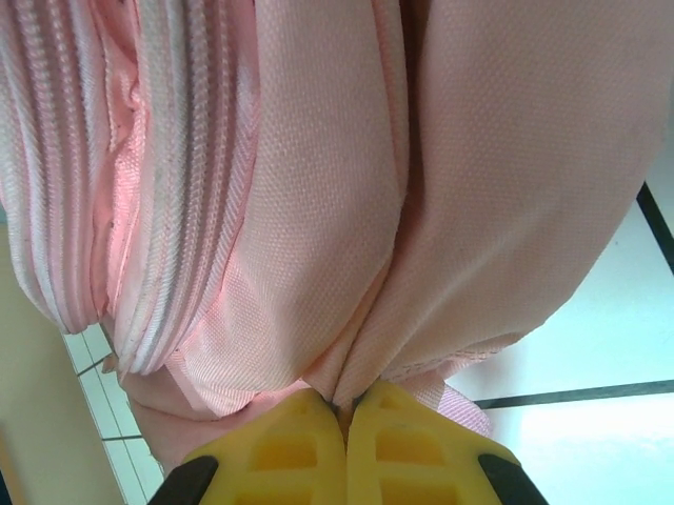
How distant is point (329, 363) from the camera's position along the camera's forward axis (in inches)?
3.56

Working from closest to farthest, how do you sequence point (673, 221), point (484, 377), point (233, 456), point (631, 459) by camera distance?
point (233, 456), point (673, 221), point (631, 459), point (484, 377)

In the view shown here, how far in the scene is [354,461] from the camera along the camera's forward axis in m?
0.060

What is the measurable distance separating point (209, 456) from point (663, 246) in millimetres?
128

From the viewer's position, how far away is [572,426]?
0.145 metres

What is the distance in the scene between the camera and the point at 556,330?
0.463 ft

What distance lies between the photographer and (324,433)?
0.068 m

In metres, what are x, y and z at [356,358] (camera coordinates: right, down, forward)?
(0.004, 0.021, 0.088)

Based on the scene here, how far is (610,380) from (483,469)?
102 mm

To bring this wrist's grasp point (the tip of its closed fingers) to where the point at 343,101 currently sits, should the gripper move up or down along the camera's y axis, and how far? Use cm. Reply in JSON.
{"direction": "up", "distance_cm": 6.1}

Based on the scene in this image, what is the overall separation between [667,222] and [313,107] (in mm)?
107

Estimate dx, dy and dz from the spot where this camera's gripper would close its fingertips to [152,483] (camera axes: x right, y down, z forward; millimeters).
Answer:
(-222, 236, 398)

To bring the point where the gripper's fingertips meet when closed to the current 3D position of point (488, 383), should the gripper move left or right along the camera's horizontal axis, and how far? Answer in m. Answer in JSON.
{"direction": "right", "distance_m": 0.058}

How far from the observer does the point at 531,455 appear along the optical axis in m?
0.158

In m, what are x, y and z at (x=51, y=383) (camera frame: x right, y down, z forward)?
(-0.426, 0.189, 0.614)

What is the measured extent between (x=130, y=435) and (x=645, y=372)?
542 millimetres

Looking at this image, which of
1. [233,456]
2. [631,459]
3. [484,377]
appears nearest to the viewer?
[233,456]

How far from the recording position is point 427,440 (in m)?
0.069

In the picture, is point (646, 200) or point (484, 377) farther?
point (484, 377)

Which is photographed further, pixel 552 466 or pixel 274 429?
pixel 552 466

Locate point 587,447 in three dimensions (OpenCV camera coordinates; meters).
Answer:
(0.087, 0.066, 0.143)

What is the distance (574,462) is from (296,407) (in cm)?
12.5

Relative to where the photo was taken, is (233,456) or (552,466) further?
(552,466)

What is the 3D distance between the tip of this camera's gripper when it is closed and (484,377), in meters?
0.091

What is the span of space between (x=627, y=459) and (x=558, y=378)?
0.103 feet

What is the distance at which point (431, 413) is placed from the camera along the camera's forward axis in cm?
7.5

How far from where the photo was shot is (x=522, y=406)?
0.512 ft
